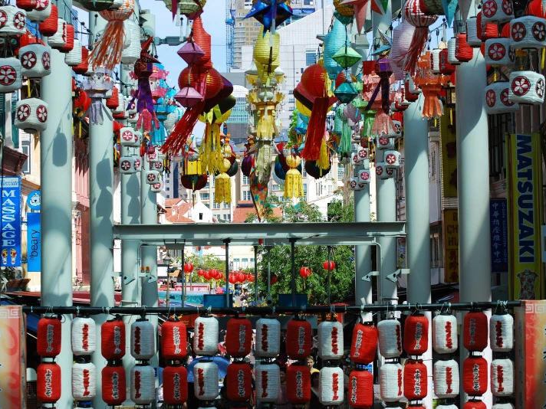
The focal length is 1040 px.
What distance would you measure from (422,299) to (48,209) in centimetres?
793

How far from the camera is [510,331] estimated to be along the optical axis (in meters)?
12.6

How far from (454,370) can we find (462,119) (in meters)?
4.35

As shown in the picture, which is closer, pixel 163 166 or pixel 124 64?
pixel 124 64

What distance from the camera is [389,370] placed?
13560 millimetres

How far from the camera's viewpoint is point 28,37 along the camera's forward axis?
14987 mm

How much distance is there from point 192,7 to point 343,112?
6.72 m

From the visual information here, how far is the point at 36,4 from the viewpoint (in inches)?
495

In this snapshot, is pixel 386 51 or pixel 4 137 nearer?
pixel 386 51

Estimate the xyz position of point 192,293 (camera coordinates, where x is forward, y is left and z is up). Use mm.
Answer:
(51642, 4017, -4436)

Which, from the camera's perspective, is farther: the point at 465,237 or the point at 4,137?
the point at 4,137

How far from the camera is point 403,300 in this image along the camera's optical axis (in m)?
31.8

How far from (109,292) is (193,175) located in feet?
21.5

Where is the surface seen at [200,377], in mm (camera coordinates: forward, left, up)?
(13840, 964, -2301)

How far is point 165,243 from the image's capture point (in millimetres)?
21476

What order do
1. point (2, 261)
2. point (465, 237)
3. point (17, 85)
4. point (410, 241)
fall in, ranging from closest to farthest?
point (17, 85)
point (465, 237)
point (410, 241)
point (2, 261)

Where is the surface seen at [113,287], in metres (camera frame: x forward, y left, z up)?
(22.13, 3.40, -1.77)

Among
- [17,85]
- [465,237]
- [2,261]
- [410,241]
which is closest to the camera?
[17,85]

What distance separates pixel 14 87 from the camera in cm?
1257

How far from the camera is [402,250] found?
1870 inches

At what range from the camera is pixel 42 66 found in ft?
43.7

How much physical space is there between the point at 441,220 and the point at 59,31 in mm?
25183

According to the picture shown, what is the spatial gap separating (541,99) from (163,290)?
188 ft
